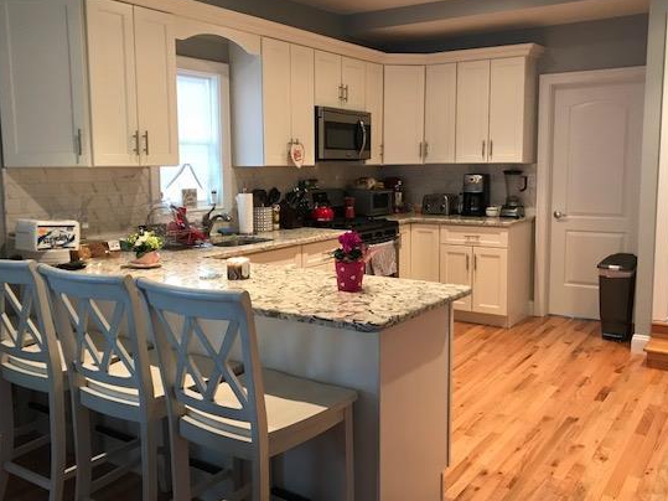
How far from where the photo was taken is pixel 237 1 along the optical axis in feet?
15.2

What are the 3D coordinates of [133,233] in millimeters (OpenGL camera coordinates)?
(-1219, 102, -3967)

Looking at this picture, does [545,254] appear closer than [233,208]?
No

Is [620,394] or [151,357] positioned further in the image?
[620,394]

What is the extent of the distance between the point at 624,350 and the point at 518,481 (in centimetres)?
233

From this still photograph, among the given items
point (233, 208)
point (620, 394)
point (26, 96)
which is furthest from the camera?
point (233, 208)

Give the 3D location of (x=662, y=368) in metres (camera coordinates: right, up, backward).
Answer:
(2.18, -0.78, -4.39)

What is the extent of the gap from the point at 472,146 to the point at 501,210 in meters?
0.60

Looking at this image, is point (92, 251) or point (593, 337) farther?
point (593, 337)

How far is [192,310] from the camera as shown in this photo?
1.88 meters

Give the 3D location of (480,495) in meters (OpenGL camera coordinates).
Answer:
(0.62, -1.04, -2.82)

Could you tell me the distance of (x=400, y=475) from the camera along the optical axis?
240 centimetres

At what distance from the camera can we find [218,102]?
180 inches

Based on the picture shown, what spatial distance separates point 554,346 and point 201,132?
120 inches

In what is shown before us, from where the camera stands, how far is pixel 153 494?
7.41ft

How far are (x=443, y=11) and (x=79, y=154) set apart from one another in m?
3.21

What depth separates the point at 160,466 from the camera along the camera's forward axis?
2.81 metres

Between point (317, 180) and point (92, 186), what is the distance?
2225 millimetres

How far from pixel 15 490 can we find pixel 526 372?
3.10 metres

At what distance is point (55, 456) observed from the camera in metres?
2.49

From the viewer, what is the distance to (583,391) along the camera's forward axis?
4037 mm

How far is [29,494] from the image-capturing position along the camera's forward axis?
279cm

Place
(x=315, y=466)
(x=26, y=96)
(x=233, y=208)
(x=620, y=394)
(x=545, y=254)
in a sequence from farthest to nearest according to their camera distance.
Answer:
(x=545, y=254) → (x=233, y=208) → (x=620, y=394) → (x=26, y=96) → (x=315, y=466)
